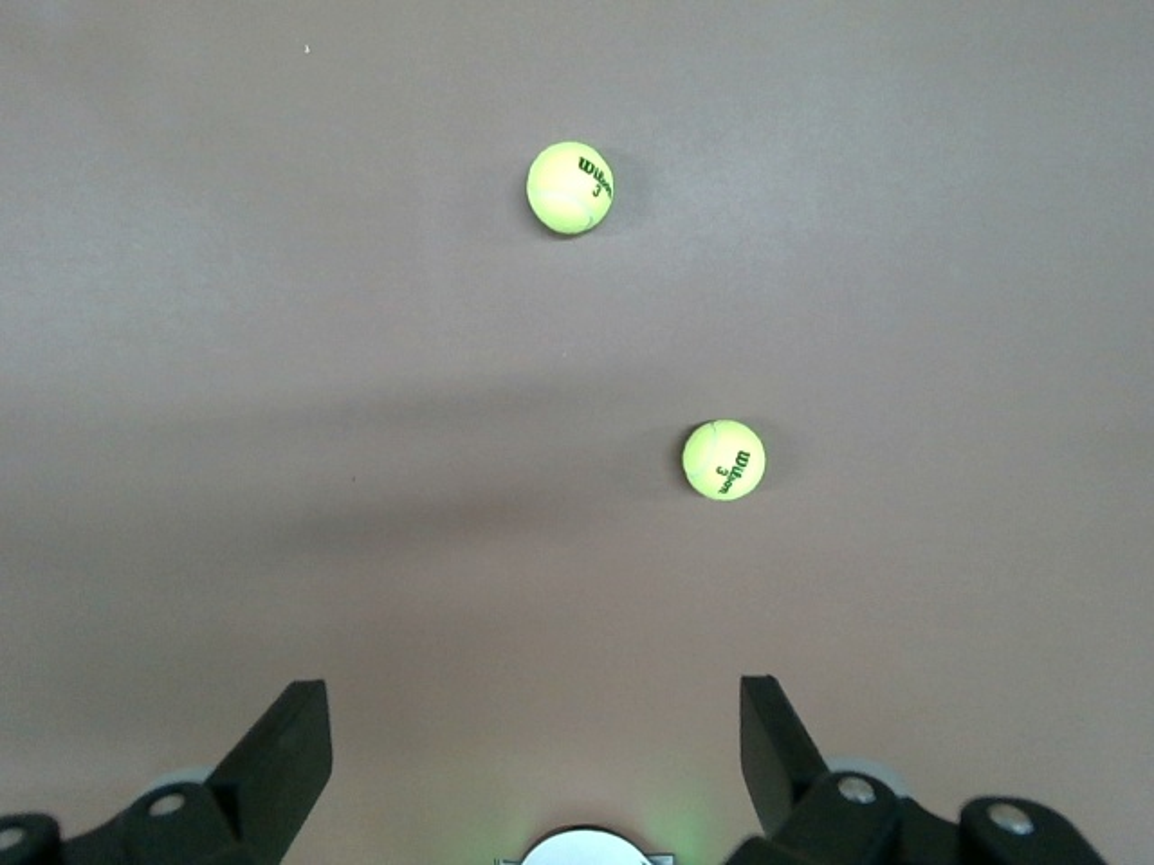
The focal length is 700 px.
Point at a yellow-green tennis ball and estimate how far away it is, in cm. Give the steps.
Pixel: (570, 179)
Edges: (570, 143), (570, 233)
Apparent span = 233 − 143 = 90 px
True span ≈ 6.6 cm
Depth = focal length × true span / apparent span = 700 × 6.6 / 90 = 51.3 cm
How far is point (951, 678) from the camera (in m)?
0.667
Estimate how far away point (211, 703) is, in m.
0.694
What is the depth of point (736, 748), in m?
0.690
